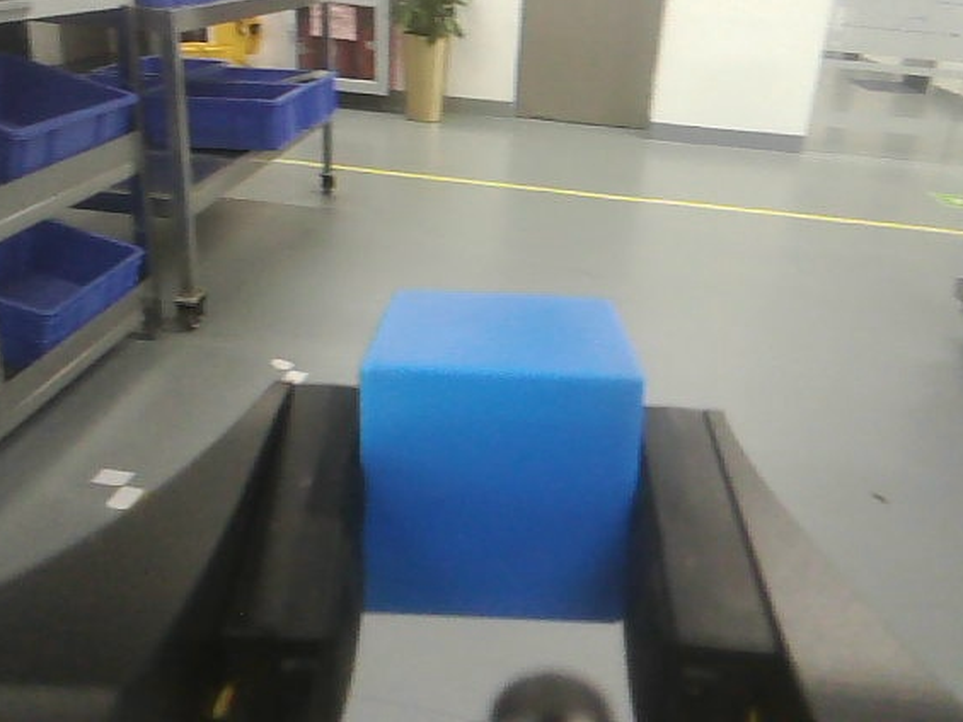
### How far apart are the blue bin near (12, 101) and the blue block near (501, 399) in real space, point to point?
2364 millimeters

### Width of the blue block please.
32 millimeters

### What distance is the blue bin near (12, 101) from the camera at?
2111 millimeters

